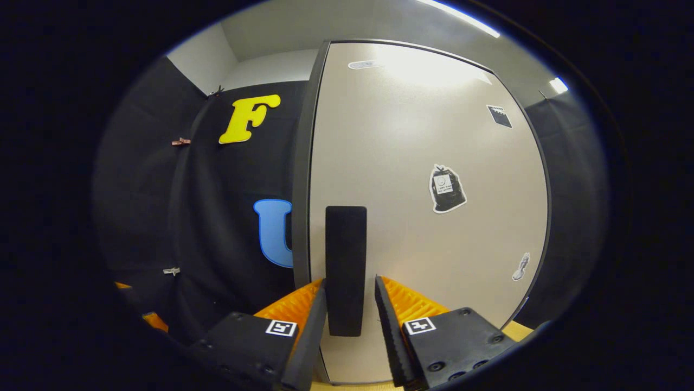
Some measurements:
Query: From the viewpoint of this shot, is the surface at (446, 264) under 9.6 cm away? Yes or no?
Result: no
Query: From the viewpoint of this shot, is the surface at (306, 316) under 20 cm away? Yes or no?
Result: yes
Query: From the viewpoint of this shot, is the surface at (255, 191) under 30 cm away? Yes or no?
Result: no
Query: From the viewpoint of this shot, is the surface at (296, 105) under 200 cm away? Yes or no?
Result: yes
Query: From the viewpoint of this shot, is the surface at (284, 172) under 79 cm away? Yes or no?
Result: yes
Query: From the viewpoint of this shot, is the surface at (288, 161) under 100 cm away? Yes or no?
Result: yes
